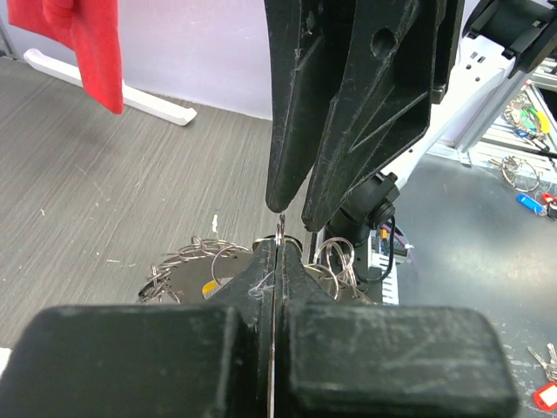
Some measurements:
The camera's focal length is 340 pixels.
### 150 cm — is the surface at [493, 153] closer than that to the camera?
yep

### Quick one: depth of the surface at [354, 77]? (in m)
The distance between the lens and the surface at [354, 77] is 0.125 m.

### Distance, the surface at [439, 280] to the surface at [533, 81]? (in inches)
Going straight from the surface at [439, 280] to the surface at [533, 81] covers 32.8 in.

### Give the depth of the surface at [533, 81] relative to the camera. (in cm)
Along the camera's viewing axis, the surface at [533, 81] is 98.3 cm out.

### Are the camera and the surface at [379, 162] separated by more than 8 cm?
yep

